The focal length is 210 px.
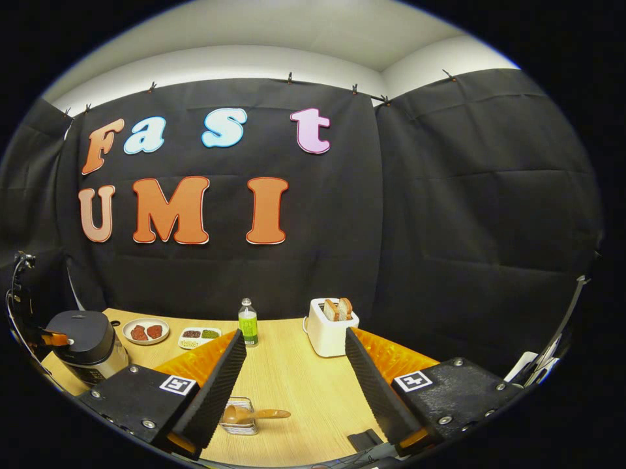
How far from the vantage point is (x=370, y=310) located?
3.324 feet

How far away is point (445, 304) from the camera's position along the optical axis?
0.652 metres

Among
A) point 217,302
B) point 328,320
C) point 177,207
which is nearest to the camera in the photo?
point 328,320

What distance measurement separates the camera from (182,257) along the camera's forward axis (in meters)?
0.738

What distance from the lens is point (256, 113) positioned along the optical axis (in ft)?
2.496

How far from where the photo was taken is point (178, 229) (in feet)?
2.363

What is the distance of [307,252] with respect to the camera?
0.882m

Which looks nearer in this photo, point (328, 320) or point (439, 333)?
point (328, 320)

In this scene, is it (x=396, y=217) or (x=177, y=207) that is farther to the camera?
(x=396, y=217)

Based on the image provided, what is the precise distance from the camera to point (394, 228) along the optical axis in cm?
94.2

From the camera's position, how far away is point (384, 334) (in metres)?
0.904

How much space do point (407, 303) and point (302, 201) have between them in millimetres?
694

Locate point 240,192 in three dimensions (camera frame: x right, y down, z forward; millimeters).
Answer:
(-285, -193, 781)

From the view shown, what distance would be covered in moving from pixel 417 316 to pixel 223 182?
3.404 feet

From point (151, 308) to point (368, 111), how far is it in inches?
63.68

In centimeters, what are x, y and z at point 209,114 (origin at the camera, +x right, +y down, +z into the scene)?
(-43.9, -61.3, 69.5)

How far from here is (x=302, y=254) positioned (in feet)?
2.879

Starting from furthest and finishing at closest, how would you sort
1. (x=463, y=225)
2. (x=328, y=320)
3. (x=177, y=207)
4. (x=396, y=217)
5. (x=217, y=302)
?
(x=396, y=217)
(x=217, y=302)
(x=177, y=207)
(x=463, y=225)
(x=328, y=320)

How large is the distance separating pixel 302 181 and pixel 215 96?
2.124ft

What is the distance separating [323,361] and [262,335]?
0.875 feet

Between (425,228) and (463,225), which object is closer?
(463,225)

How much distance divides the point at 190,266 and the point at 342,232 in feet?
2.235

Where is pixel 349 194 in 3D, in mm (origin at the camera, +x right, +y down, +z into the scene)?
(170, -207, 925)
